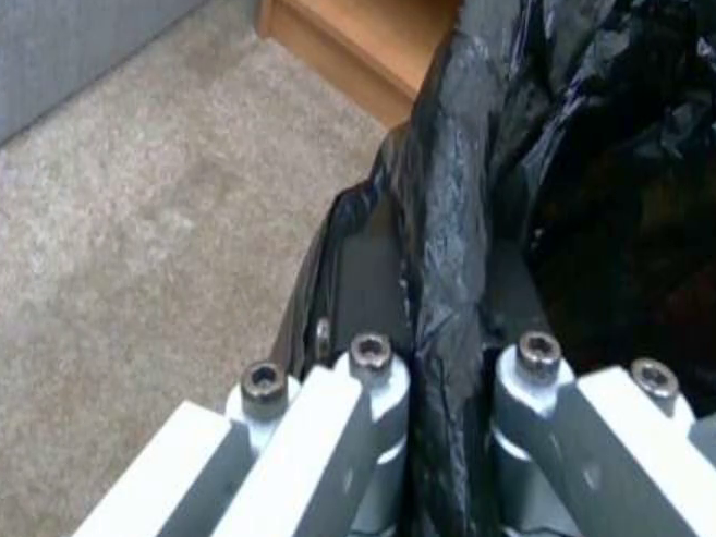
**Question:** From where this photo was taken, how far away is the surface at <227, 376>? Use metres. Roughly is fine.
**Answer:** about 0.46m

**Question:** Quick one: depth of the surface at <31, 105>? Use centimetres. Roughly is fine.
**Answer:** about 50cm

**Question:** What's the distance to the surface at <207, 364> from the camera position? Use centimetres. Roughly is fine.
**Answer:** about 46cm

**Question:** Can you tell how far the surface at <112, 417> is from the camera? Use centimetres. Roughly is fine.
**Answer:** about 41cm

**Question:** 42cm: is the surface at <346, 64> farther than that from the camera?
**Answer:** yes

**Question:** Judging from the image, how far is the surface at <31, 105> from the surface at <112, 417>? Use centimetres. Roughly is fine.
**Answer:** about 25cm

